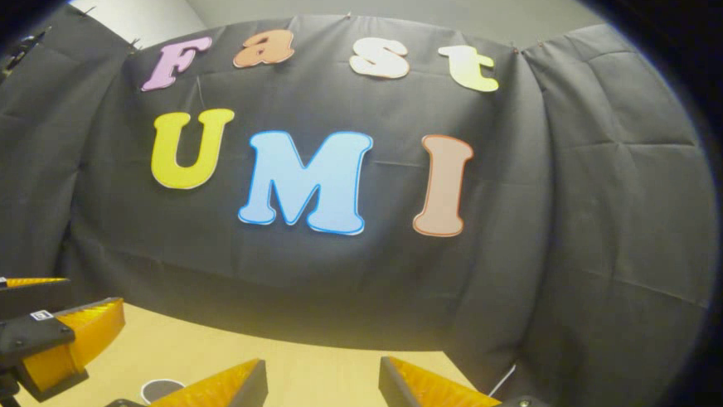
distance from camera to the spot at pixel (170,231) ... 67.3 centimetres
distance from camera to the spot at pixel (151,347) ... 36.9 centimetres
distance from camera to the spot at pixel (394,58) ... 78.2 centimetres
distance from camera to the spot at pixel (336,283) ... 66.7 centimetres
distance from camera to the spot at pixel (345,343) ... 65.1 centimetres
